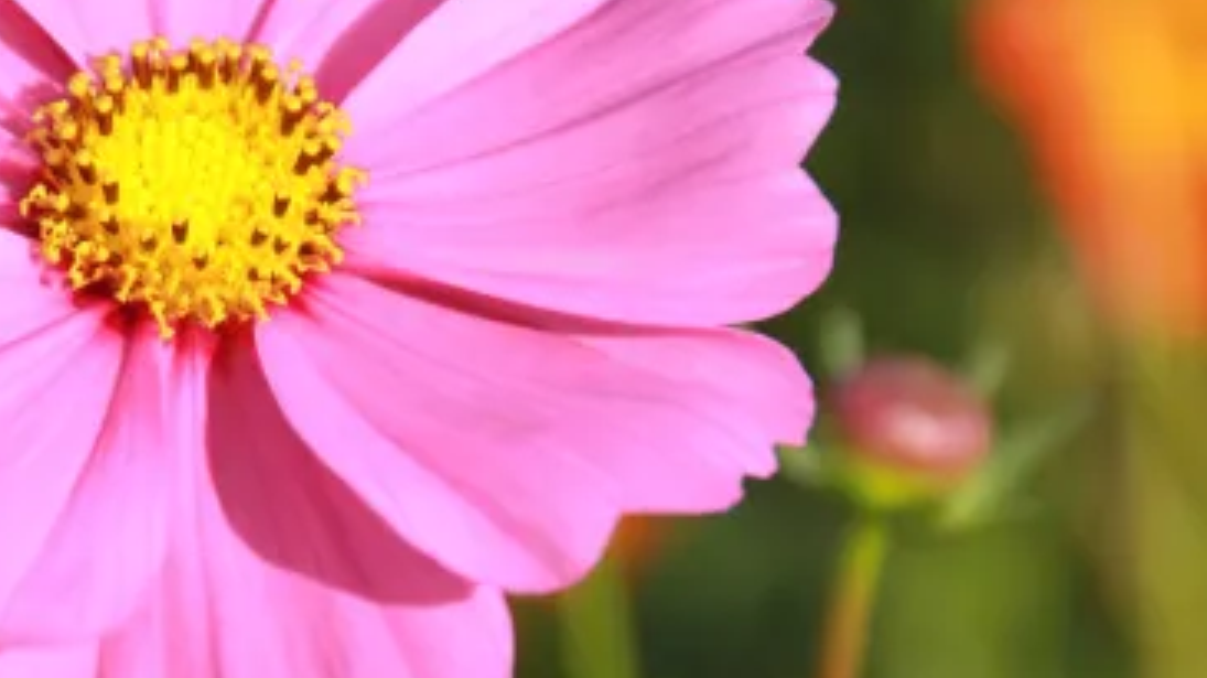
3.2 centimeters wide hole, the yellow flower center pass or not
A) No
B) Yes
B
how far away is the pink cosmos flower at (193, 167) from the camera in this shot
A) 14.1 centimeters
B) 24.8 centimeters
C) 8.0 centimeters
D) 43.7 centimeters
B
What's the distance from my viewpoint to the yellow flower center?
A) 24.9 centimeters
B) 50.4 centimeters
A
